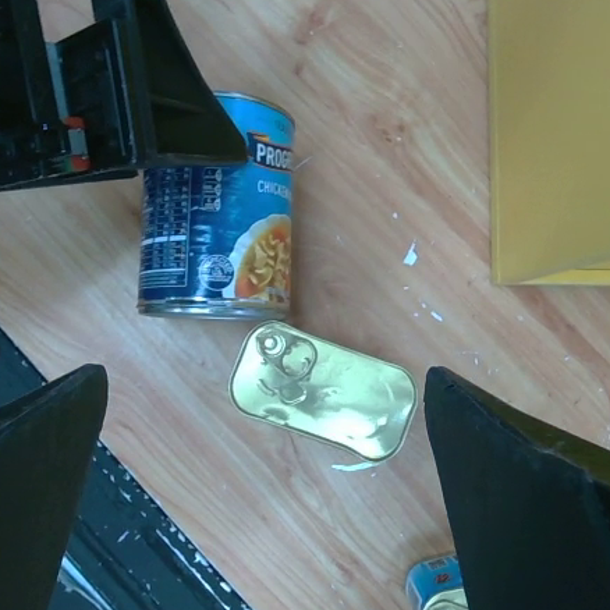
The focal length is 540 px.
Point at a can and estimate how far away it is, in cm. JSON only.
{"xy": [215, 251], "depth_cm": 26.3}
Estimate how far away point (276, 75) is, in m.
0.357
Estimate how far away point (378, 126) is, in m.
0.356
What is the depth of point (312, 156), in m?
0.354
